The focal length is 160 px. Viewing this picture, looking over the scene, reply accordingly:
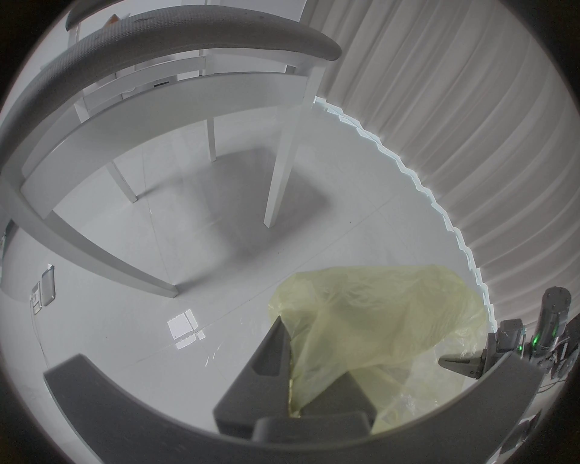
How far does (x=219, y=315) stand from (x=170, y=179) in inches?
19.42

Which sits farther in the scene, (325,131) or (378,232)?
(325,131)

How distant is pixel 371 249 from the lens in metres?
0.540

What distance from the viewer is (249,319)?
1.139ft

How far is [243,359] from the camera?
29.8cm

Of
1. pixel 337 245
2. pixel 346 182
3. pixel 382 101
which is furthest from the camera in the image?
pixel 382 101

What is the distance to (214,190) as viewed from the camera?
19.32 inches

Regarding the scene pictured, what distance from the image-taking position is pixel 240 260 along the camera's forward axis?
1.345ft

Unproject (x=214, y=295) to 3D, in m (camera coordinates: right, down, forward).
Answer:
(-0.189, 0.155, 0.352)

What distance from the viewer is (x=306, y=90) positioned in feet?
0.523

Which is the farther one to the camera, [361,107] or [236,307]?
[361,107]

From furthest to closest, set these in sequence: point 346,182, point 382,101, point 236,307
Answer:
1. point 382,101
2. point 346,182
3. point 236,307

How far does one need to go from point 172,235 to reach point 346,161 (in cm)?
85.6

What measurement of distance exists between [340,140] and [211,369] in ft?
3.996

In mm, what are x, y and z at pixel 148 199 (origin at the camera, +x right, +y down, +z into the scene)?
(-482, -113, 413)

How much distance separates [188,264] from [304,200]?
1.404 feet

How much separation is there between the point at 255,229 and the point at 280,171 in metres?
0.223

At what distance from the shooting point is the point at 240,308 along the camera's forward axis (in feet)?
1.162

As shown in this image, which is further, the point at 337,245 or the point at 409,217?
the point at 409,217

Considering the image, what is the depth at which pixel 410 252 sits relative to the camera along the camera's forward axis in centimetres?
59.5

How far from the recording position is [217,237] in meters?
0.422

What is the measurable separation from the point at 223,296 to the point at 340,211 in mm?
491

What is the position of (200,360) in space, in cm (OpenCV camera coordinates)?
(-21.0, 29.8, 27.0)
